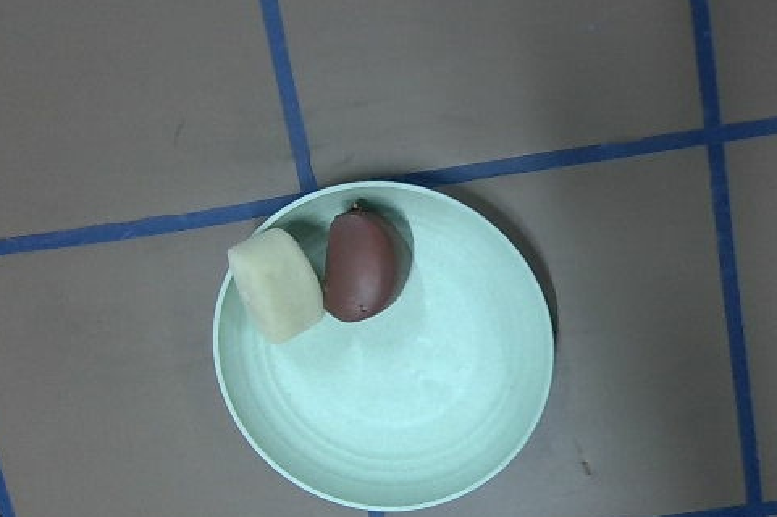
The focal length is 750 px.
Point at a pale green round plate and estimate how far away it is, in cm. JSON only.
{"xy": [391, 412], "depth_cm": 47.2}
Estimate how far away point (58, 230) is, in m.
0.460
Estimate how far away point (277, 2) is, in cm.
43.3
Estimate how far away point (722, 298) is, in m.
0.458
